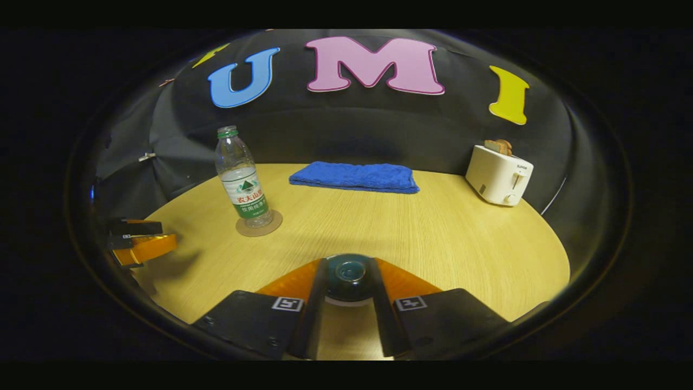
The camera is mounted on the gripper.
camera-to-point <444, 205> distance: 341 mm
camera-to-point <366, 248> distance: 243 mm
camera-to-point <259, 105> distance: 393 mm
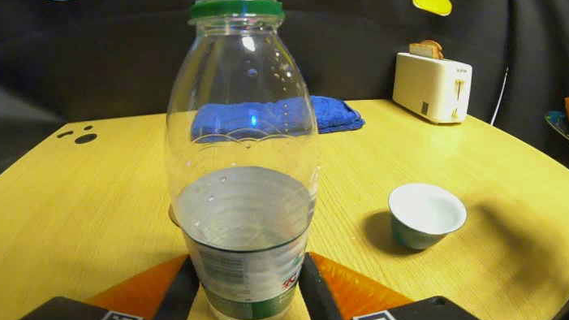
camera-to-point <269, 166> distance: 83 mm
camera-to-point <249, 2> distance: 67 mm
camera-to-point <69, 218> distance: 231 mm
